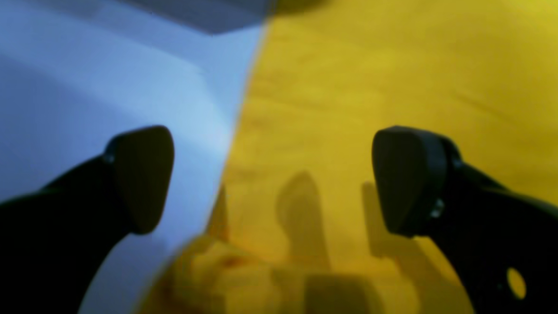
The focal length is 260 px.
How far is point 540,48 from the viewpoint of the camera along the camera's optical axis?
0.193 meters

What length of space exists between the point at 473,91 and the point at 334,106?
0.335 feet

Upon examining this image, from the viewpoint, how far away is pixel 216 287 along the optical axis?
164 mm

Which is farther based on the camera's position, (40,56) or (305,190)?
(40,56)

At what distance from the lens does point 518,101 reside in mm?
183

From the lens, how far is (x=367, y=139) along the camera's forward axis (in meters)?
0.184

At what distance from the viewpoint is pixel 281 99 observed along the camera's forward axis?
201 mm

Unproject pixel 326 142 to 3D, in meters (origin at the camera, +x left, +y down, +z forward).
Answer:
(-0.034, -0.011, 0.187)

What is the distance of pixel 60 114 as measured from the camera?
21.9 centimetres

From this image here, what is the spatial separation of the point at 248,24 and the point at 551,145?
9.62 inches

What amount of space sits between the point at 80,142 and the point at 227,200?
13.6 centimetres

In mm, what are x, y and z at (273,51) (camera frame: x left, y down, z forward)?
(5, -88, 214)

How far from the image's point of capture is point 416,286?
6.16 inches

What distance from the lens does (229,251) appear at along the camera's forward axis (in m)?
0.173

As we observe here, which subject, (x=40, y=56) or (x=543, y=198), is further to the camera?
(x=40, y=56)

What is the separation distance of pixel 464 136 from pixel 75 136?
29.9 centimetres

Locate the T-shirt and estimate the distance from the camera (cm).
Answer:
(396, 67), 19.9 cm
